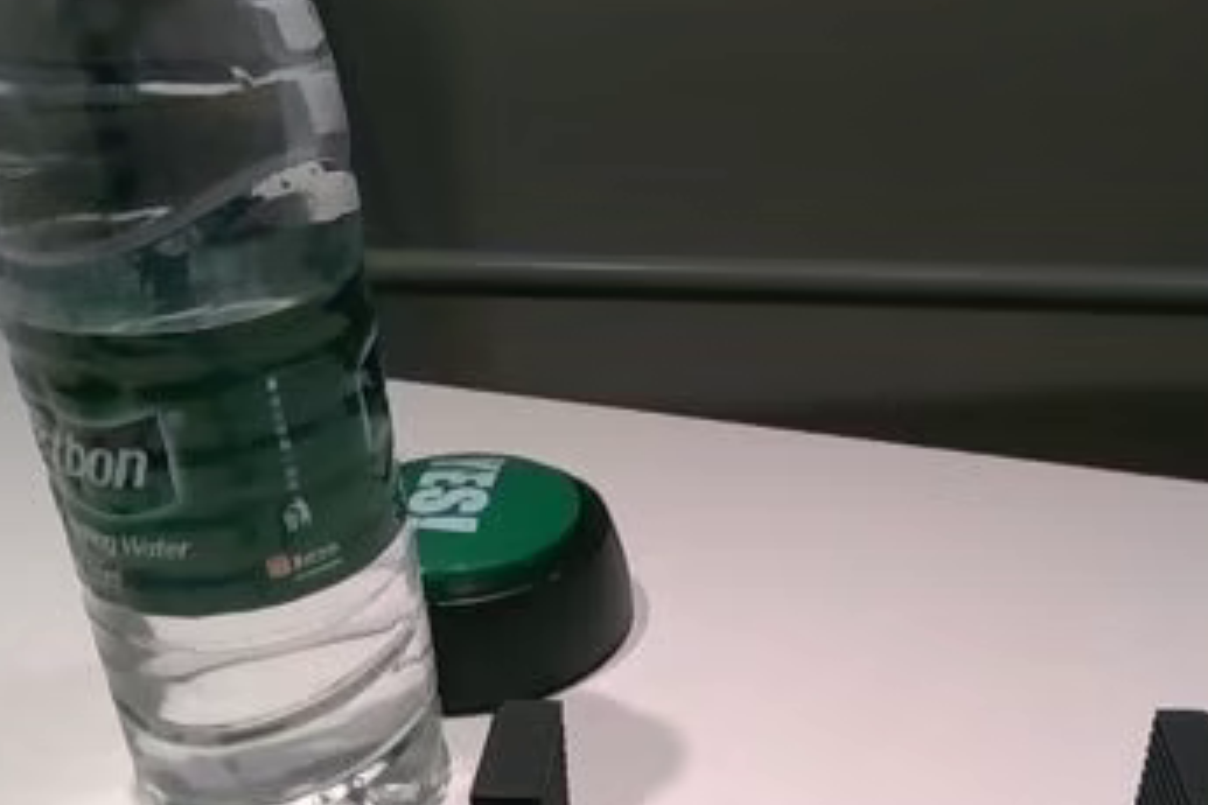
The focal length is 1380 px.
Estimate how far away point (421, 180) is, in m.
0.914
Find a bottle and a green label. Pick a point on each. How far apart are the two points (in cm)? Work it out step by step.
Bottle: pixel (138, 103), depth ≈ 20.0 cm
Green label: pixel (215, 456), depth ≈ 22.6 cm
Difference across the image ≈ 4.9 cm
Depth difference = 22.6 - 20.0 = 2.6 cm
Distance = sqrt(difference across the image^2 + depth difference^2) = sqrt(4.9^2 + 2.6^2) = 5.5 cm
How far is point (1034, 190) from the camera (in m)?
0.846
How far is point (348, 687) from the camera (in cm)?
26.2
